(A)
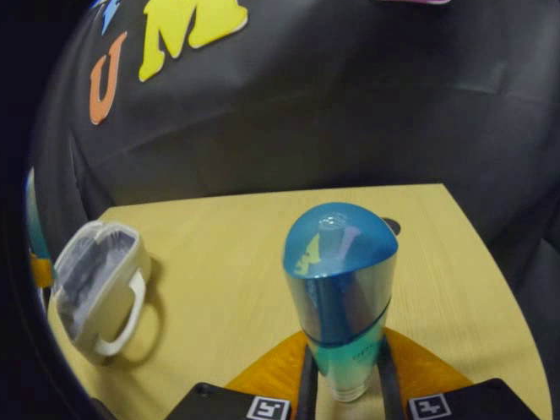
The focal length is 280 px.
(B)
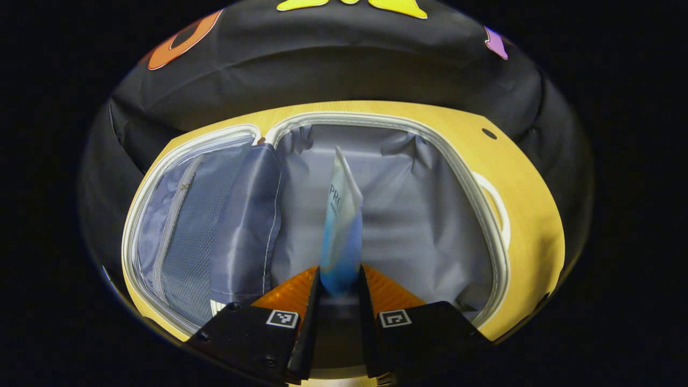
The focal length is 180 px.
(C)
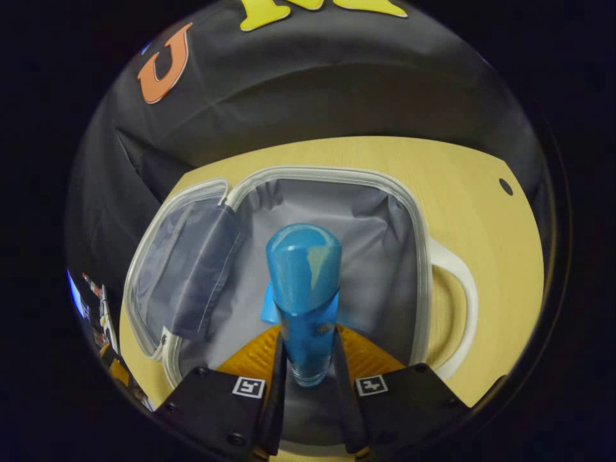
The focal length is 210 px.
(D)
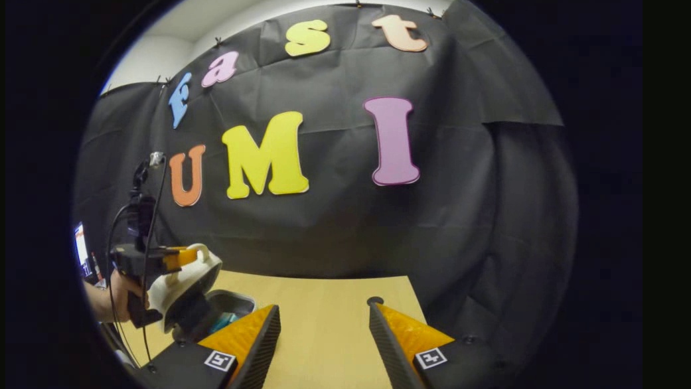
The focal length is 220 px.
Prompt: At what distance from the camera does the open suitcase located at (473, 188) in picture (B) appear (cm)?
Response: Approximately 13.3 centimeters.

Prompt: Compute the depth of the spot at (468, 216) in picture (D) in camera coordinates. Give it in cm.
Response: About 68.4 centimeters from the camera.

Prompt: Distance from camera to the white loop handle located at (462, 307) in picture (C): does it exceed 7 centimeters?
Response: yes

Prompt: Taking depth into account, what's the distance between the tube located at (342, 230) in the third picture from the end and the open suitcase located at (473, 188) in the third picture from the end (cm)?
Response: approx 13.6 centimeters

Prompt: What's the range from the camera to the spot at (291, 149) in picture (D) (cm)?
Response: It's 71.6 centimeters away.

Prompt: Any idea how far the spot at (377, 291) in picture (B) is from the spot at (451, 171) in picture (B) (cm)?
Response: Roughly 15.7 centimeters in a straight line.

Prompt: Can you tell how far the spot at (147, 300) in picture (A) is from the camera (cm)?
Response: Looks like 34.5 centimeters.

